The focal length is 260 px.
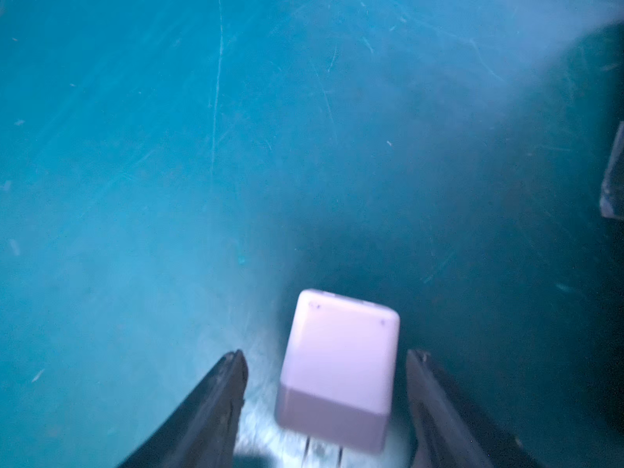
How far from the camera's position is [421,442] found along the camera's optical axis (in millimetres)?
89

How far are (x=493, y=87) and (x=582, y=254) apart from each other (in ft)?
0.290

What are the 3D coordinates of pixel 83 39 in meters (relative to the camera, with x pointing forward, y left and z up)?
(0.174, 0.152, 0.121)

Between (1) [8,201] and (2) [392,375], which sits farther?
(1) [8,201]

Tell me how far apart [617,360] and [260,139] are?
189 millimetres

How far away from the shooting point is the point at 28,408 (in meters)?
0.134

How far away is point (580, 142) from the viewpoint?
127 mm

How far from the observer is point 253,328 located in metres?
0.128

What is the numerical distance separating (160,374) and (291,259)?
3.21 inches

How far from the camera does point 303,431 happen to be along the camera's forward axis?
0.088m

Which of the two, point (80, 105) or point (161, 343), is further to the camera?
point (80, 105)

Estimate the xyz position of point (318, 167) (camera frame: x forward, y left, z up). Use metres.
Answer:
(0.139, -0.004, 0.033)

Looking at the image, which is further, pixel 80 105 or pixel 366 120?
pixel 80 105

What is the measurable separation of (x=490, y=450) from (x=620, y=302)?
11.1 centimetres

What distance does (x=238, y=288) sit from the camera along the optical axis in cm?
13.2

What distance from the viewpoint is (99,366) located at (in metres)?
0.134

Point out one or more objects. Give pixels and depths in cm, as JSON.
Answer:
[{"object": "pale pink plug", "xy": [340, 365], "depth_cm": 9.0}]

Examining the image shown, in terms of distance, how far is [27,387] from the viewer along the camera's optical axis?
136 millimetres
